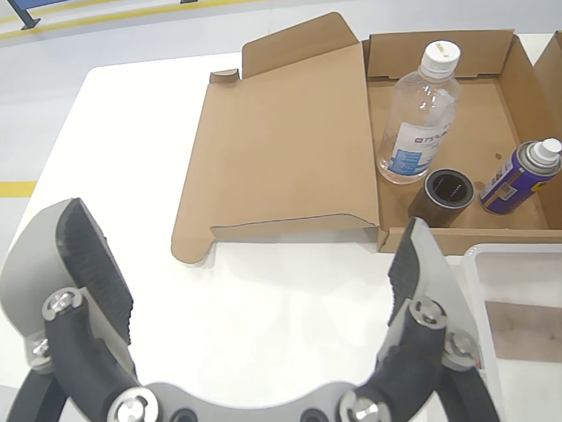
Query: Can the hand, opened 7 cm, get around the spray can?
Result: Yes
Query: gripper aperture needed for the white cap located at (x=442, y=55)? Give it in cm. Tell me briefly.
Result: About 2.9 cm.
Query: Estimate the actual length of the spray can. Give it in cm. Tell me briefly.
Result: Probably 11.0 cm.
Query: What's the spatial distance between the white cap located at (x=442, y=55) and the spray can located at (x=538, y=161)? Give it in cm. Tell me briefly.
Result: 14.6 cm or so.
